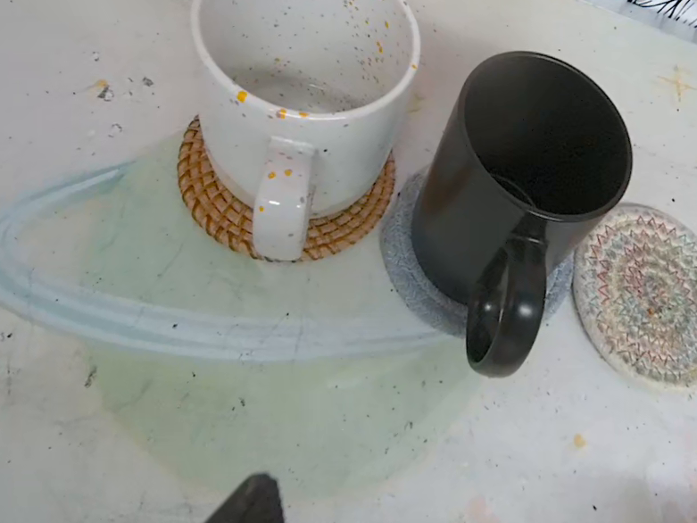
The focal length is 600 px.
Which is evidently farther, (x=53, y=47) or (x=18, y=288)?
(x=53, y=47)

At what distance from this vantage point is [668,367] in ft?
1.001

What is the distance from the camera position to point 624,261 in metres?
0.329

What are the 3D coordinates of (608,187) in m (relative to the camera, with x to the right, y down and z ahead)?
(0.113, -0.029, 0.246)

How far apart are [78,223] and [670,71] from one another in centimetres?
39.0

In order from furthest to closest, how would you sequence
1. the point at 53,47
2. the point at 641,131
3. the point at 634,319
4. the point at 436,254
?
the point at 641,131 > the point at 53,47 > the point at 634,319 > the point at 436,254

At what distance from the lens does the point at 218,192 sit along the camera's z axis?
0.318 metres

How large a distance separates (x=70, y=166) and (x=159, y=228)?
0.166ft

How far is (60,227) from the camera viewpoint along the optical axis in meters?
0.313

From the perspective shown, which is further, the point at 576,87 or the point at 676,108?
the point at 676,108

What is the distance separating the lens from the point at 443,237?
27.8 centimetres

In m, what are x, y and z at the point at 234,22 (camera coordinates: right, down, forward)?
(-0.048, -0.099, 0.276)

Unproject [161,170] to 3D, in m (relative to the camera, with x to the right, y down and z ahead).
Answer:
(-0.088, -0.045, 0.328)

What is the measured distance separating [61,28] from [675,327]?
36.7 centimetres

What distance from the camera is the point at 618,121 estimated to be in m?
0.244

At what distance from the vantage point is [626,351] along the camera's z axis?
1.005 feet

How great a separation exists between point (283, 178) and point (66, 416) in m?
0.130

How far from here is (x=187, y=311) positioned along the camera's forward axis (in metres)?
0.303

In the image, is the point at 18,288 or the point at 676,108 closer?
the point at 18,288

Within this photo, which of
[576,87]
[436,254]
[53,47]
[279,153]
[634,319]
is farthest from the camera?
[53,47]

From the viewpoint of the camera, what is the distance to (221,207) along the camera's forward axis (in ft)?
1.038

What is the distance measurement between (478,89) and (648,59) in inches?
9.54

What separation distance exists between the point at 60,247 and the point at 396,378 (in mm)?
158
